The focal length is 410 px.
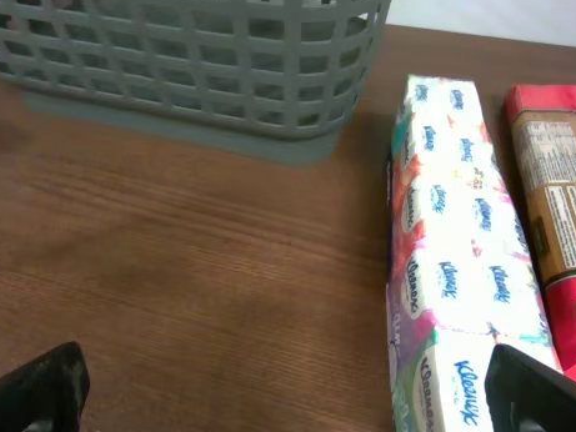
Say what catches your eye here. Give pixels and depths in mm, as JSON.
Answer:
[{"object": "table", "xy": [141, 304], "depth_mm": 261}]

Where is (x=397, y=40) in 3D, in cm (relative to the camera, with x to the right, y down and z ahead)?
(14.4, -23.0, 52.9)

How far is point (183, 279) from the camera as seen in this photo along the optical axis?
27.4 centimetres

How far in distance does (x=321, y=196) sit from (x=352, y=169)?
0.148 feet

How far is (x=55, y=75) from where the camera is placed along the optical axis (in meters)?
0.33

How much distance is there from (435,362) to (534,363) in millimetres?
88

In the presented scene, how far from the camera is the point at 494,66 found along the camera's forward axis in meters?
0.48

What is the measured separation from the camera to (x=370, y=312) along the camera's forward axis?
0.26 meters

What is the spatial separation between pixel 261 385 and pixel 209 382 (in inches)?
1.16

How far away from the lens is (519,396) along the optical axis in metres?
0.08

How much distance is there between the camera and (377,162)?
359 mm

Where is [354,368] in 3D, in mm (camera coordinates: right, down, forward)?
(38, 88, 234)

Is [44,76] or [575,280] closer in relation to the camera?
[575,280]

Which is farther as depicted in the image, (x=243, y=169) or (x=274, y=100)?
(x=243, y=169)

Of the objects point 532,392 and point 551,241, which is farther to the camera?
point 551,241

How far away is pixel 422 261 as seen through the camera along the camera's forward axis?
0.20 m

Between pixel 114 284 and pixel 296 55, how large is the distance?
0.632ft

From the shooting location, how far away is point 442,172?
0.24 meters
